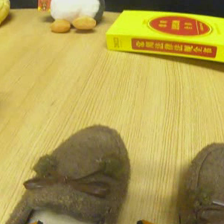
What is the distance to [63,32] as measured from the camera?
1.781ft

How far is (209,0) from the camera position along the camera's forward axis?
62.7 cm

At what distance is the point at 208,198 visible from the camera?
6.87 inches

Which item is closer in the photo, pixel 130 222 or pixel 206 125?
pixel 130 222

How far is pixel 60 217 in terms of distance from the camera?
0.161 meters

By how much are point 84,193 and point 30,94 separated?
249 mm

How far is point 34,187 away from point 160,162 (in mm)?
160

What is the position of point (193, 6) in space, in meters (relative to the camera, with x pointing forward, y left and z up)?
(0.662, -0.255, 0.375)

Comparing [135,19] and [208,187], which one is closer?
[208,187]

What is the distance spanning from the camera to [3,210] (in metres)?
0.222

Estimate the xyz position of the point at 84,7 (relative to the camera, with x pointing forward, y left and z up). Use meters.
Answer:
(0.519, 0.058, 0.279)

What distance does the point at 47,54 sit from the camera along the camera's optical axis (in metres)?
0.468

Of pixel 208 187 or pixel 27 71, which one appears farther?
pixel 27 71

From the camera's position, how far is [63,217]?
16.1cm

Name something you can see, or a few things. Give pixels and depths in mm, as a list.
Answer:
- round wooden table (172, 126): 327 mm

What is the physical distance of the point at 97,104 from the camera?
1.172 feet

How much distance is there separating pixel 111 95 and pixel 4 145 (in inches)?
6.98

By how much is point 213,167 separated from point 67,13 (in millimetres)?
493
